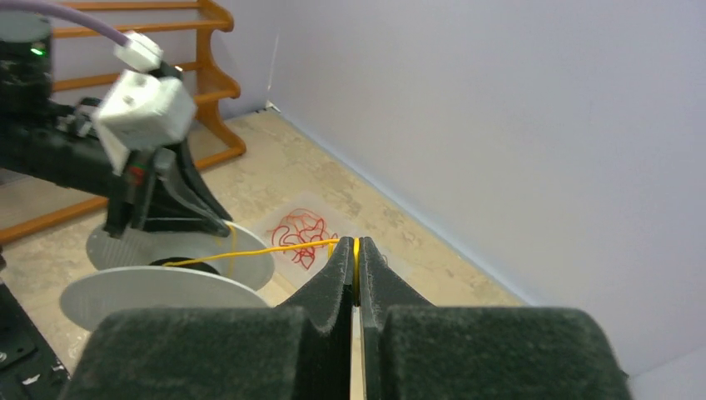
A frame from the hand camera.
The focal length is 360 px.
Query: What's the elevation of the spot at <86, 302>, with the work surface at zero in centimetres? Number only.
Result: 23.6
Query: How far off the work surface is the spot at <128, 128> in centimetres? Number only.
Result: 43.2
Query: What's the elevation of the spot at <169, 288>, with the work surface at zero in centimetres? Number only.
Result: 28.0
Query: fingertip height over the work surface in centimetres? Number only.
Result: 48.2
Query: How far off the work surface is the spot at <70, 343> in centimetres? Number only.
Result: 0.0
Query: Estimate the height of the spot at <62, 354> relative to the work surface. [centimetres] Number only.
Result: 0.0
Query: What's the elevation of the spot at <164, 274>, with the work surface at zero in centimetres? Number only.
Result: 29.4
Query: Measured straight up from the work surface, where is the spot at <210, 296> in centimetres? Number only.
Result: 28.2
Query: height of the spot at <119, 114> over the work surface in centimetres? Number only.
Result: 44.1
